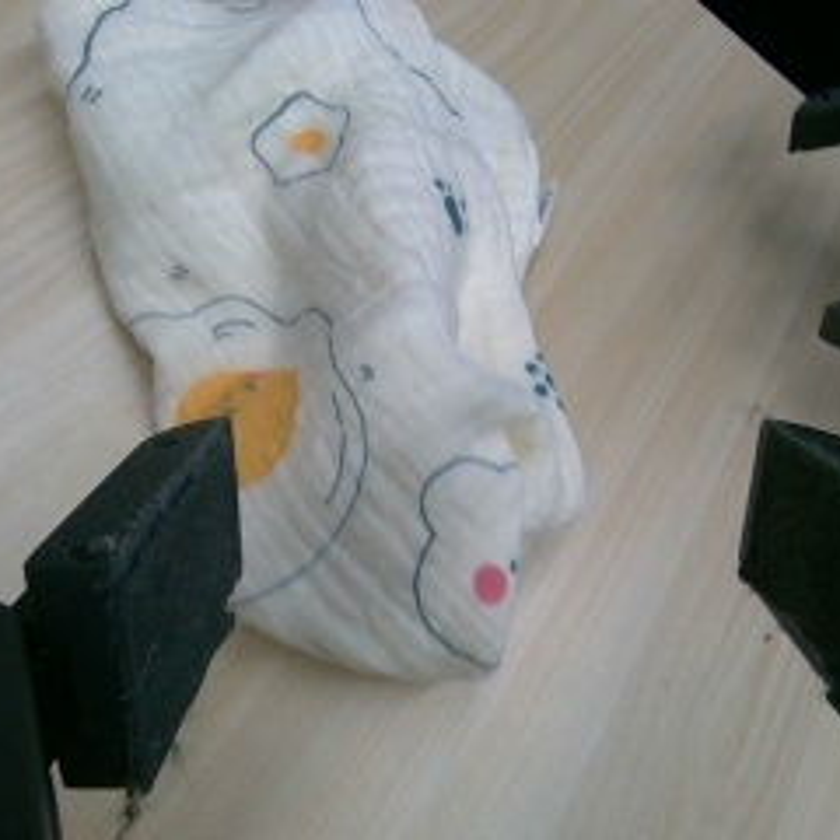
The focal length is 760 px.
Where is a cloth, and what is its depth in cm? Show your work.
Pixel: (309, 169)
Edges: (154, 365), (524, 271)
Span in pixels = √((524 − 154)² + (365 − 271)²) = 382 px
True span ≈ 10.2 cm
Depth = focal length × true span / span in pixels = 760 × 10.2 / 382 = 20.3 cm
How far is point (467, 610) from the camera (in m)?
0.16
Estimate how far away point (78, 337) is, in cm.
18.6
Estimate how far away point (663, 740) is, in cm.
20.4
